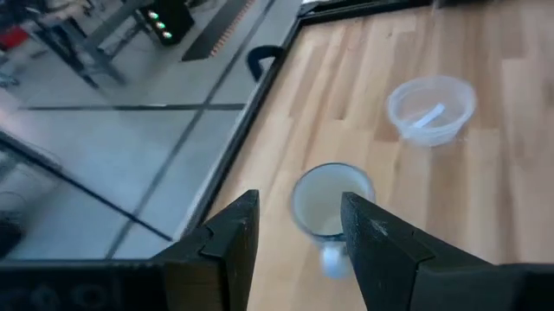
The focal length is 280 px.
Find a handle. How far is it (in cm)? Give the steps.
Pixel: (262, 52)
Edges: (250, 70), (272, 45)
Span in pixels = sqrt((272 - 250)^2 + (70 - 45)^2) = 33 px
Actual span: about 8.0 cm
Distance = focal length * actual span / span in pixels = 280 * 8.0 / 33 = 67.9 cm
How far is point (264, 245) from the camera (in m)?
0.402
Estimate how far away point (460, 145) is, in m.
0.384
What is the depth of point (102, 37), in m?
2.851
